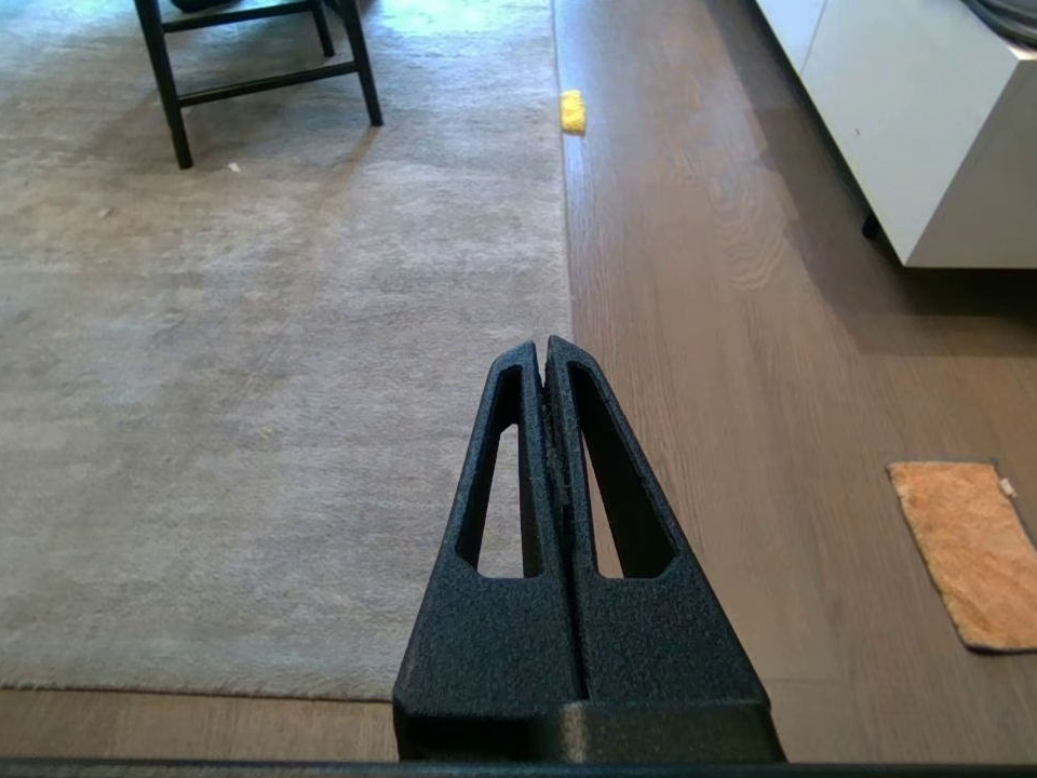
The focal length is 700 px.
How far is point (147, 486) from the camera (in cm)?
90.3
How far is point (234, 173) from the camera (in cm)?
136.4
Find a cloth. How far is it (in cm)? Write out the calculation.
Location: (983, 554)
Opposite edges: (929, 462), (1034, 650)
Apparent size = sqrt((1034 - 929)**2 + (650 - 462)**2) = 215 px
Real size ~ 24.4 cm
Depth = focal length * real size / apparent size = 700 * 24.4 / 215 = 79.4 cm
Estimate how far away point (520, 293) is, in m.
1.130
